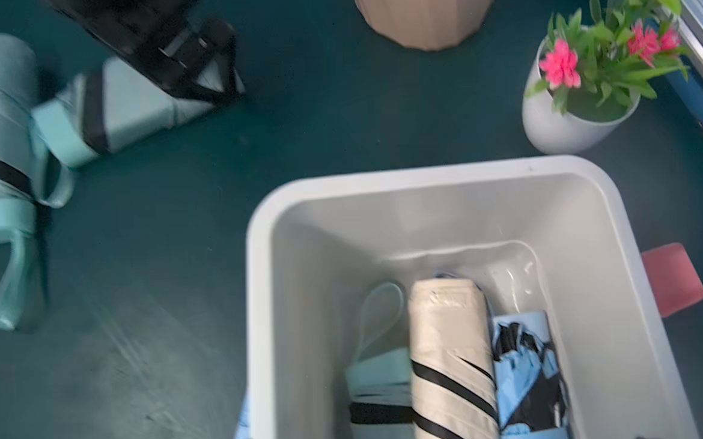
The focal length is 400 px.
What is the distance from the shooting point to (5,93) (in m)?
0.40

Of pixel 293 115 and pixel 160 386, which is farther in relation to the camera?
pixel 293 115

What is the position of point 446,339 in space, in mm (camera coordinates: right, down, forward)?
(71, 82, 287)

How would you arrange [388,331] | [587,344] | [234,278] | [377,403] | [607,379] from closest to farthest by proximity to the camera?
[607,379], [587,344], [377,403], [388,331], [234,278]

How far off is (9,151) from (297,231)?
27.9cm

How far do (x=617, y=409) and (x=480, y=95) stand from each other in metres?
0.32

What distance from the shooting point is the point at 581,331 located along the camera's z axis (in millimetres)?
256

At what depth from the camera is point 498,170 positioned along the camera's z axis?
235 millimetres

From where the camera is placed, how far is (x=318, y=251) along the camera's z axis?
280mm

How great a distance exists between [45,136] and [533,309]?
0.43 m

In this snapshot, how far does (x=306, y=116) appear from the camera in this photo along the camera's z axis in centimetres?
42.8

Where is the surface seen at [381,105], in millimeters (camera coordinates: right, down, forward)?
(35, -109, 429)

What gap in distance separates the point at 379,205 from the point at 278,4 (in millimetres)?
327

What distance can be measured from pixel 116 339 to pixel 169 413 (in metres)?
0.07

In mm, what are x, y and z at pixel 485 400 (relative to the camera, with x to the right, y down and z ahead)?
(96, 121, 269)

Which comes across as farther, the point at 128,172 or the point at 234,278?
the point at 128,172

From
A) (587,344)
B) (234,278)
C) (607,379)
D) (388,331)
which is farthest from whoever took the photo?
(234,278)

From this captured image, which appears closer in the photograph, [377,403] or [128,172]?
[377,403]

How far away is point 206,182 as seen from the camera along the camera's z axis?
406mm

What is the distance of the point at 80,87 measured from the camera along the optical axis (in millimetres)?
405

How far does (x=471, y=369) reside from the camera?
277mm

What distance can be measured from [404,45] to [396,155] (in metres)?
0.13

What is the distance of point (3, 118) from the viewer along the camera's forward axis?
396mm
